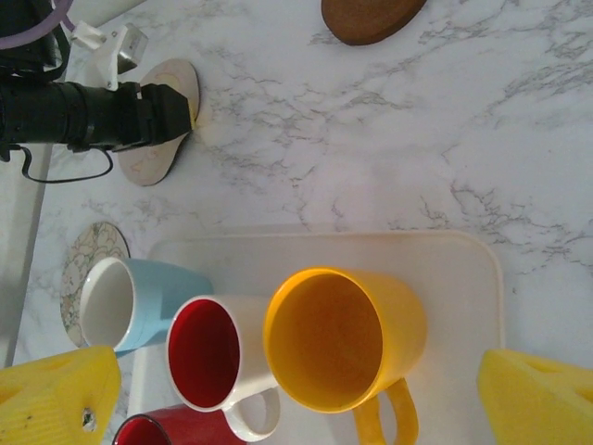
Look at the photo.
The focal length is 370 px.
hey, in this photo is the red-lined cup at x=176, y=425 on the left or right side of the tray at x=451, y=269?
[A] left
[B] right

[A] left

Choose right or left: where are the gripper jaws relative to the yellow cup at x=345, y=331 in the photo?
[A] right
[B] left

[B] left

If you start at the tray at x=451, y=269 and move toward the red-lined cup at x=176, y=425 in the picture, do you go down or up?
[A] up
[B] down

[B] down

